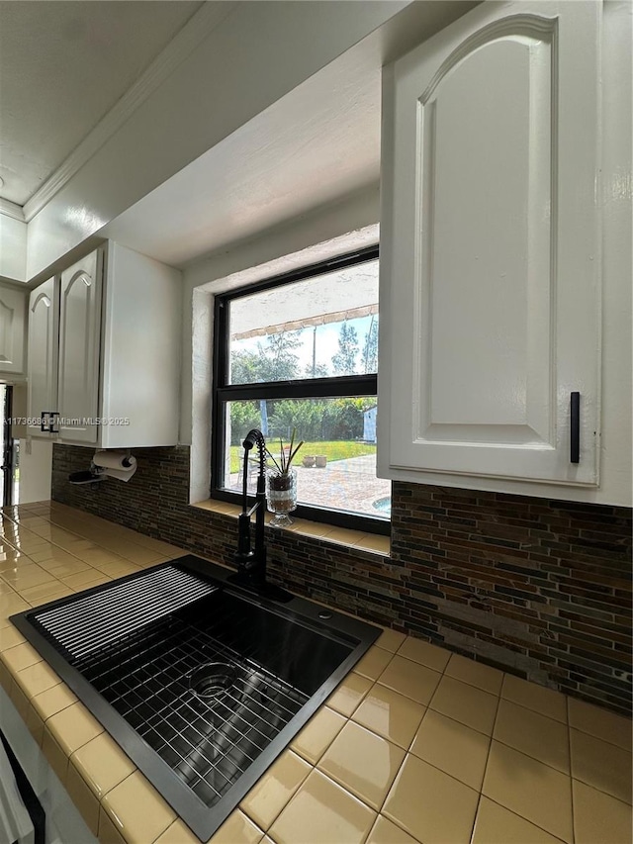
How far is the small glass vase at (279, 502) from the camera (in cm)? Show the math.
Edge pixels: (281, 472), (281, 527)
True size ≈ 19.6 cm
Size in the image = 527 - 472 = 55 px
Focal length ≈ 350 px
Depth = focal length * true size / size in the image = 350 * 19.6 / 55 = 124.7 cm
